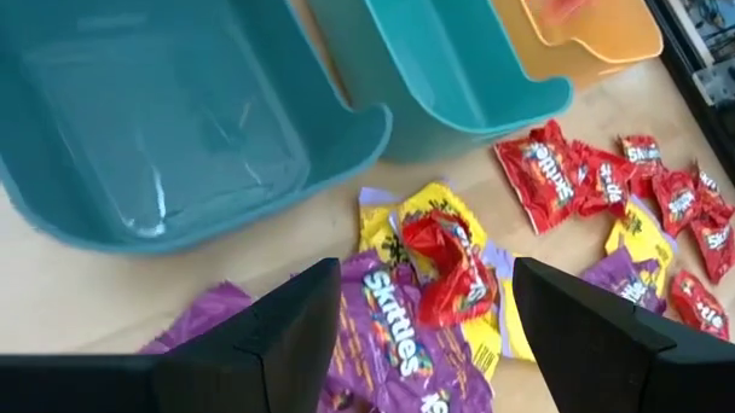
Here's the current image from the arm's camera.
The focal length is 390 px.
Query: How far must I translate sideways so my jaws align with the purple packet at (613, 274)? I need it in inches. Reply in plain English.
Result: Lining my fingers up with the purple packet at (613, 274) takes a sideways move of 7.2 inches right.
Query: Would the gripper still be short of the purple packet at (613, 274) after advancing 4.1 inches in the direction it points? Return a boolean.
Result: True
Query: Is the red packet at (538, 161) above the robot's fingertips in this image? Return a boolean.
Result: True.
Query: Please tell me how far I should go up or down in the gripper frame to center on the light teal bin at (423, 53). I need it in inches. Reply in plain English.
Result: Looking through the wrist camera, the vertical separation between the gripper's forward line and the light teal bin at (423, 53) is 2.6 inches up.
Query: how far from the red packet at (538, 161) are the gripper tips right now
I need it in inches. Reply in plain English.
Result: The red packet at (538, 161) lies roughly 9.7 inches from the fingertips.
